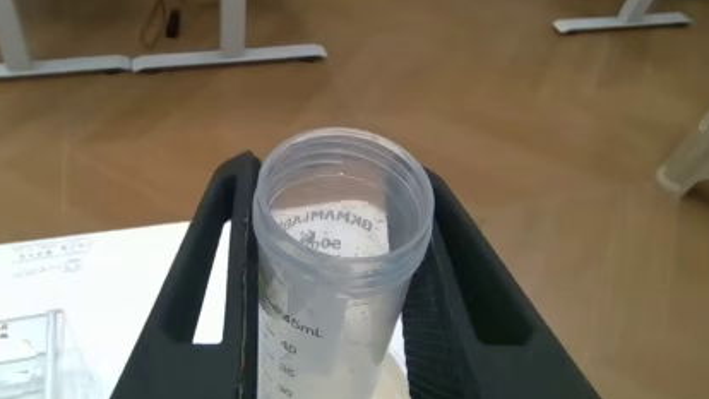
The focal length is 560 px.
In this image, the depth of the spot at (480, 65) is roughly 6.1 feet.
The distance between the lens and the spot at (488, 120) is 5.5 feet.
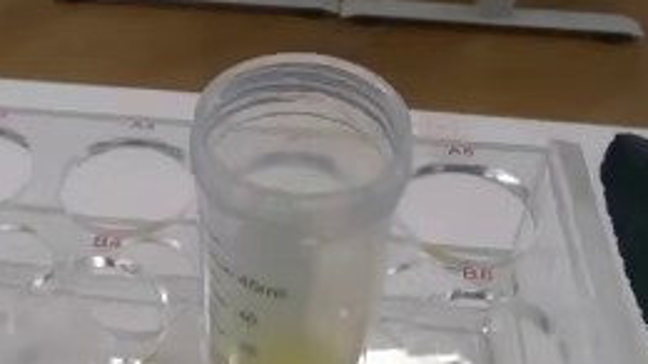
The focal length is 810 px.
In this image, the depth of the yellow tube located at (295, 297) is roughly 0.4 feet.
The distance between the lens and the spot at (240, 205) is 0.4 feet.
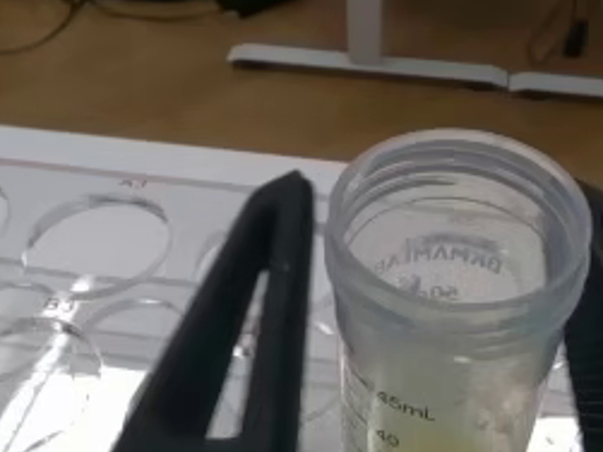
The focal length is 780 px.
In this image, the depth of the spot at (378, 109) is roughly 5.1 feet.
The distance between the lens and the yellow tube located at (450, 349) is 0.3 feet.
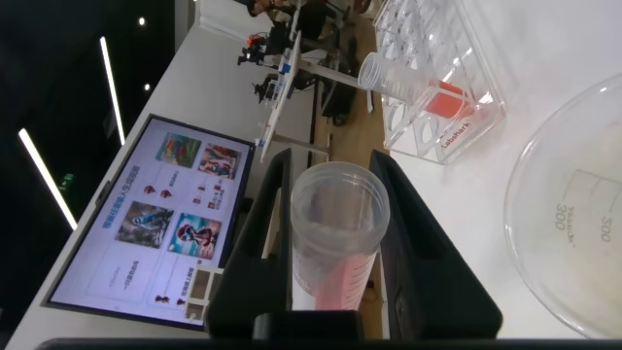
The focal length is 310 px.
In this image, the depth of the spot at (103, 132) is roughly 14.5 feet.
The distance between the lens and the spot at (148, 41) is 15.1 feet.
